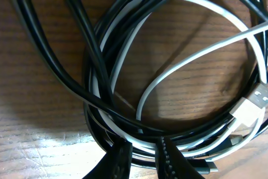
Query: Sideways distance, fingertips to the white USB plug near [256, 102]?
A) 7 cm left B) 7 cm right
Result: B
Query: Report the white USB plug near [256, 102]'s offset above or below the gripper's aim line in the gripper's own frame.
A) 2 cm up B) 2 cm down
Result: A
